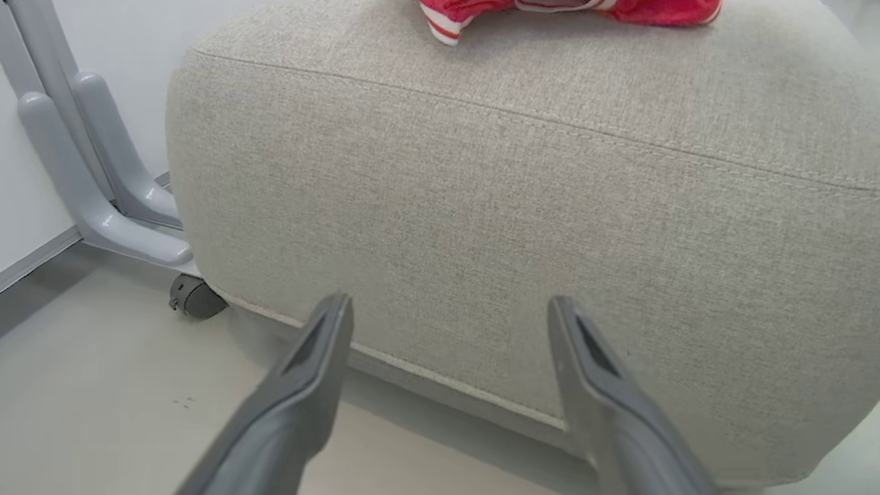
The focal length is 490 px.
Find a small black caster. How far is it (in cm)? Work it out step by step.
Location: (194, 298)
Opposite edges: (172, 287), (221, 310)
Apparent size = sqrt((221 - 172)^2 + (310 - 287)^2) = 54 px
Real size: about 6.1 cm
Depth = focal length * real size / apparent size = 490 * 6.1 / 54 = 55.4 cm
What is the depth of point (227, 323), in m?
0.580
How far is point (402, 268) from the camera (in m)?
0.330
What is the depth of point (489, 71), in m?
0.289
